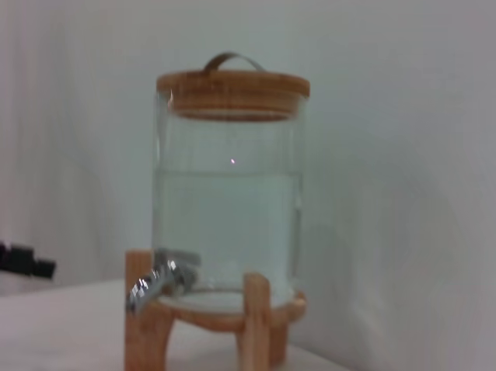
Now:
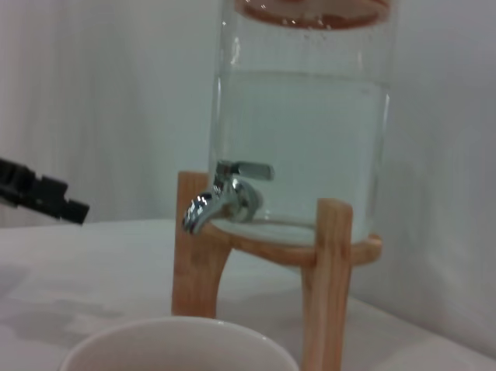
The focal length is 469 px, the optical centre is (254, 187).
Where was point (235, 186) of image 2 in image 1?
[171, 268]
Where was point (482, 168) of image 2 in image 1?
[385, 229]
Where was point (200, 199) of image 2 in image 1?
[141, 281]
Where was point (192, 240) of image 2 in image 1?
[140, 312]
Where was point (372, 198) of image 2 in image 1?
[291, 266]
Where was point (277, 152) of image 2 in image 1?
[207, 235]
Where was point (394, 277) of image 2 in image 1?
[326, 326]
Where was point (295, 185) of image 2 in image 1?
[224, 262]
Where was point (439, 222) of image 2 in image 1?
[357, 276]
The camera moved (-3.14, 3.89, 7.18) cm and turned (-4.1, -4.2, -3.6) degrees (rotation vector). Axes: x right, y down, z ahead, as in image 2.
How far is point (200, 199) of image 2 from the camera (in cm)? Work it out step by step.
Match in image 1: (141, 281)
Lens distortion: small
Without the rotation = (141, 281) rotated by (4.1, 4.2, 3.6) degrees = (173, 239)
Disparity in y = 239 - 199 = 40 px
Pixels from centre = 239 - 187 = 52 px
Depth = (focal length × move down - pixels from centre × move ahead) / disparity = (469 × 3.89 - 52 × 7.18) / 40 = (1824.41 - 373.36) / 40 = 1451.05 / 40 = 36.3 cm
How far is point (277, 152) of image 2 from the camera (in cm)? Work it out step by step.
Match in image 1: (207, 235)
Lens distortion: small
Without the rotation = (207, 235) rotated by (4.1, 4.2, 3.6) degrees = (240, 199)
Disparity in y = 199 - 152 = 47 px
Pixels from centre = 199 - 187 = 12 px
Depth = (focal length × move down - pixels from centre × move ahead) / disparity = (469 × 3.89 - 12 × 7.18) / 47 = (1824.41 - 86.16) / 47 = 1738.25 / 47 = 37.0 cm
